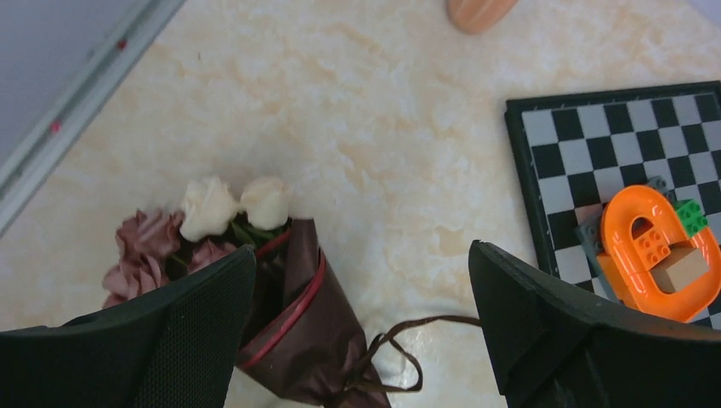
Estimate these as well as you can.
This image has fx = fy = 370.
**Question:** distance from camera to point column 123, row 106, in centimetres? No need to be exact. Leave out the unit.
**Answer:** 30

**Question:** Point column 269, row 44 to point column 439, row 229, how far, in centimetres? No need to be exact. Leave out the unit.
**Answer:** 24

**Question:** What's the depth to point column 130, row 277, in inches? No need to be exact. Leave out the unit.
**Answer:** 9

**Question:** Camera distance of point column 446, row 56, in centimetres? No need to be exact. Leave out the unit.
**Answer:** 39

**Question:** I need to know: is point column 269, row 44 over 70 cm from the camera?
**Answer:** no

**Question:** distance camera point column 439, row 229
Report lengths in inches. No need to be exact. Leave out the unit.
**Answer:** 14

